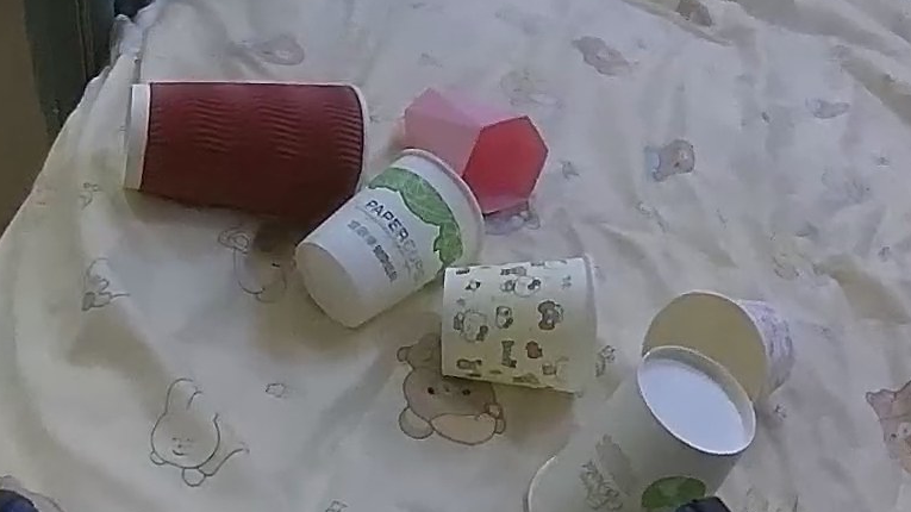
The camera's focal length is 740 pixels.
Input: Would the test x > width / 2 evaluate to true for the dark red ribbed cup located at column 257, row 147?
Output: no
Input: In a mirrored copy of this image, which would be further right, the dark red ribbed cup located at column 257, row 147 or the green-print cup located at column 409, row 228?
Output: the dark red ribbed cup
